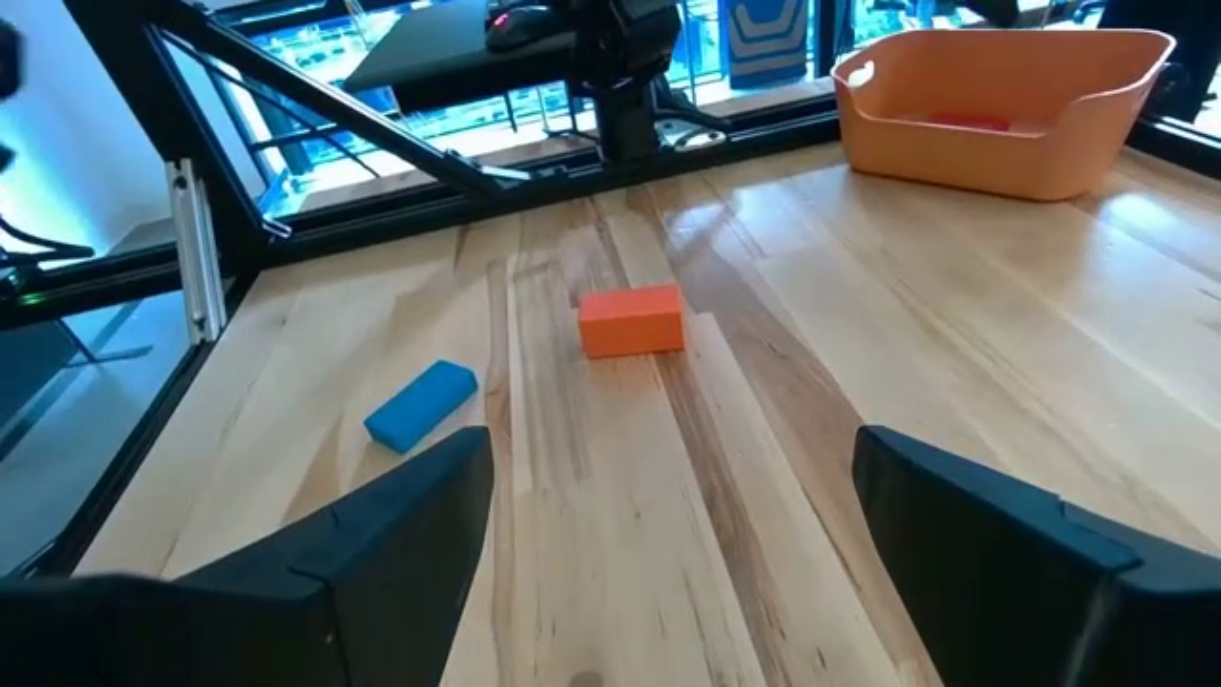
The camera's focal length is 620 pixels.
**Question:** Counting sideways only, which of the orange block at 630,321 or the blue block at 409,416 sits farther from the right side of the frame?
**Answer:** the blue block

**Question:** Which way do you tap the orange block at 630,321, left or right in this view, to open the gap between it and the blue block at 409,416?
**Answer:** right

